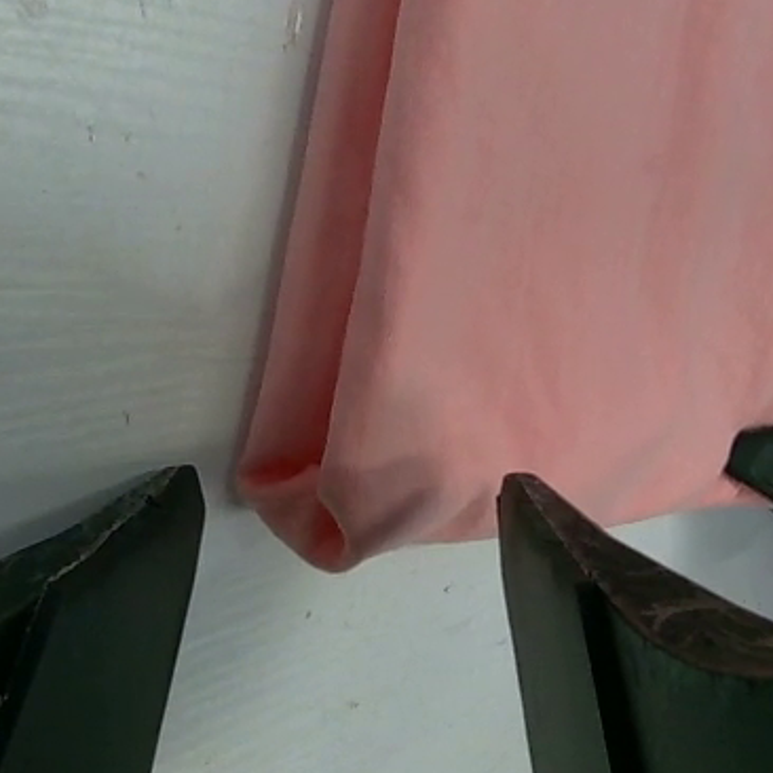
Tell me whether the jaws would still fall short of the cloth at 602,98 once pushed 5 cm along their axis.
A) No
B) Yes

B

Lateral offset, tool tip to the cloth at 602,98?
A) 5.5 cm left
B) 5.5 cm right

B

